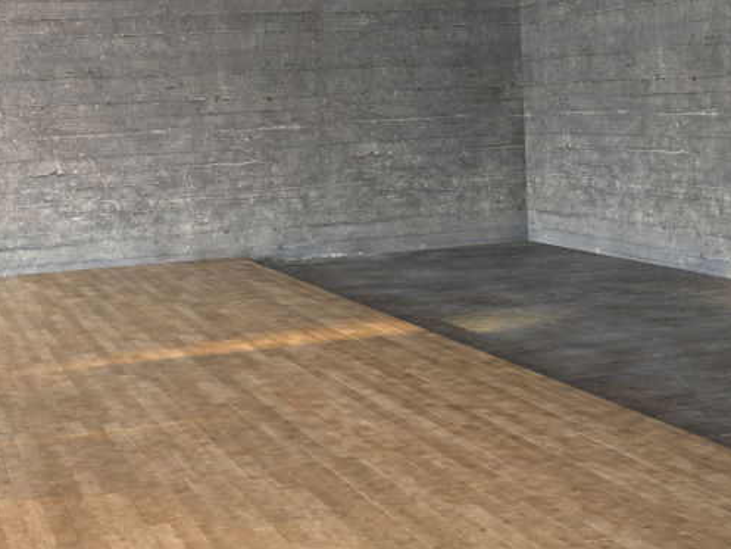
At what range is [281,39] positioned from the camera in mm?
11909

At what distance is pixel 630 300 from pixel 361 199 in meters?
3.82

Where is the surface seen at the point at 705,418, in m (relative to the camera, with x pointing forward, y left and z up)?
(5.93, -1.51, -0.63)

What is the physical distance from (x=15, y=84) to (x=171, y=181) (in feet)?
5.36

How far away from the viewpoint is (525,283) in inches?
400

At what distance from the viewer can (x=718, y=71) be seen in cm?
987

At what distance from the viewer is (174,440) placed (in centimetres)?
555

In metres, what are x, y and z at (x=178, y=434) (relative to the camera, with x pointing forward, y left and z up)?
(5.65, 0.81, -0.69)

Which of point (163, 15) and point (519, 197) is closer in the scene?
point (163, 15)

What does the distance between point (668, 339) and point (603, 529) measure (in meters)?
3.64

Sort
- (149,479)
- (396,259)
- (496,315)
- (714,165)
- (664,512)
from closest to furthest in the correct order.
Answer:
(664,512), (149,479), (496,315), (714,165), (396,259)

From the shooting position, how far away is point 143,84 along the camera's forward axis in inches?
453

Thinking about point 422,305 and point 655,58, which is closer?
point 422,305

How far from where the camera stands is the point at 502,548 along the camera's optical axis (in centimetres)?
414

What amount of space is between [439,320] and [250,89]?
13.3 ft

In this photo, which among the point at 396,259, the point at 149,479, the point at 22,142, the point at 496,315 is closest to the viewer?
the point at 149,479

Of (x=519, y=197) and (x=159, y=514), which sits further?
(x=519, y=197)

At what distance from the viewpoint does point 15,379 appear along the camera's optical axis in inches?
273

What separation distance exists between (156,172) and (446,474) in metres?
7.25

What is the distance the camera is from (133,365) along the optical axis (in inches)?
282

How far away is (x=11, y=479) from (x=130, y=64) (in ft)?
22.8

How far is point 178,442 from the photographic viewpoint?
5.52m

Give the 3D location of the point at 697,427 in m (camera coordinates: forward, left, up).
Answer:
(5.78, -1.44, -0.66)
